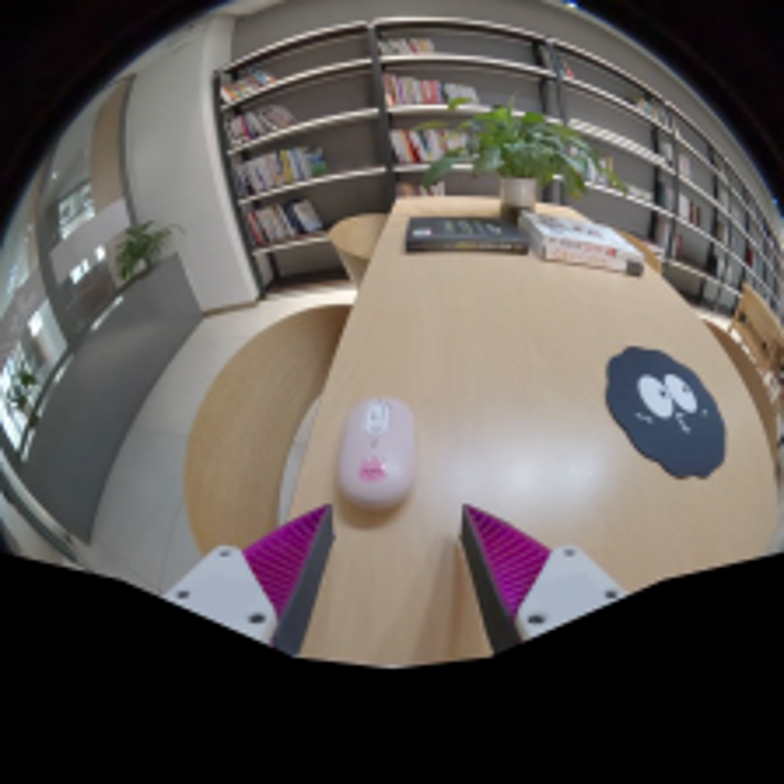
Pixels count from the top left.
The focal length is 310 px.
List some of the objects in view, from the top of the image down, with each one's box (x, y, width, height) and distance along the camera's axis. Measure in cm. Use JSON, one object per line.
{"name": "white thick book", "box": [294, 200, 28, 31], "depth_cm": 184.3}
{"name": "wooden chair", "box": [329, 214, 59, 73], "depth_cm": 91.9}
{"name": "white thick book", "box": [518, 214, 126, 62], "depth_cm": 47.5}
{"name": "black book", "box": [406, 217, 122, 39], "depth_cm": 55.9}
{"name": "wooden chair", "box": [186, 304, 164, 249], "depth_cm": 40.4}
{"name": "pink computer mouse", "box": [340, 399, 73, 109], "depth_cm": 22.1}

